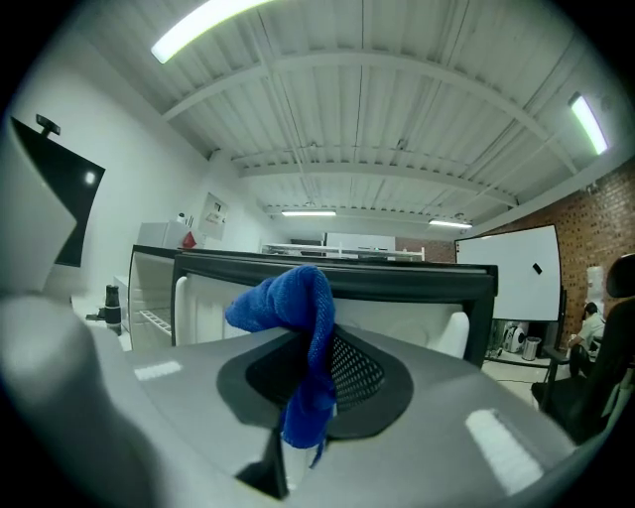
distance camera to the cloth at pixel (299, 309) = 94 millimetres
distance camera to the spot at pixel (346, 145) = 1755 millimetres
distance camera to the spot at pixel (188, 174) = 1494 millimetres
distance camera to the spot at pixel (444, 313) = 90 millimetres
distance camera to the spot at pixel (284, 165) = 2247 millimetres
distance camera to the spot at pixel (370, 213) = 3405 millimetres
